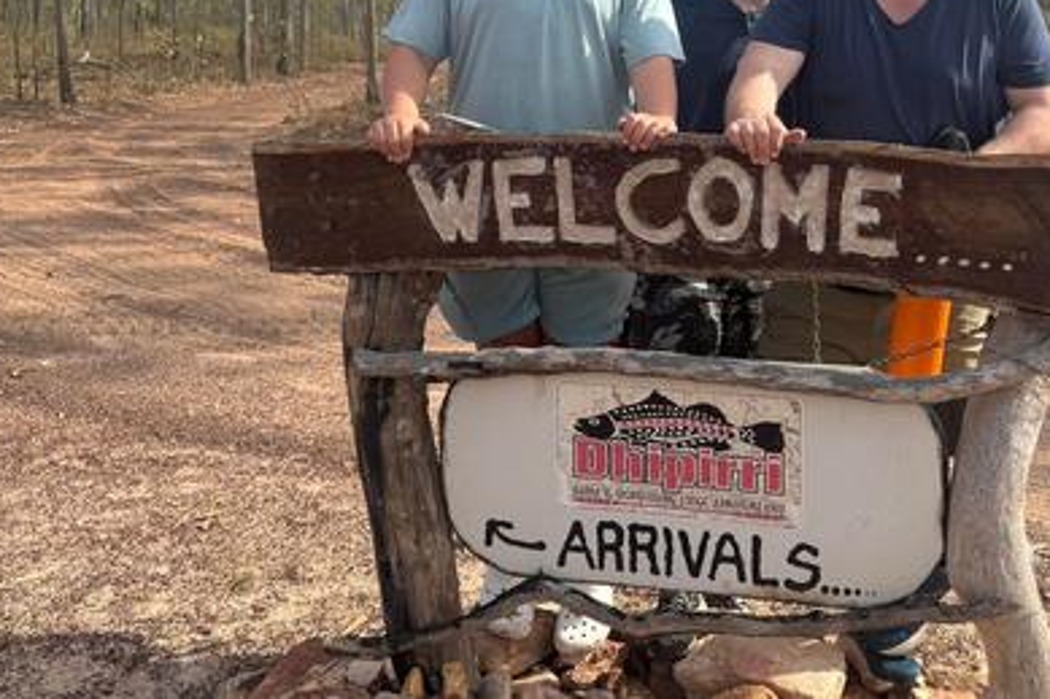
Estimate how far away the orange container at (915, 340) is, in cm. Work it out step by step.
Opposite edges: (916, 295), (916, 377)
Real size ≈ 16.4 cm
Size in the image = 377 - 295 = 82 px
Focal length ≈ 1230 px
Depth = focal length · real size / size in the image = 1230 · 16.4 / 82 = 246.0 cm
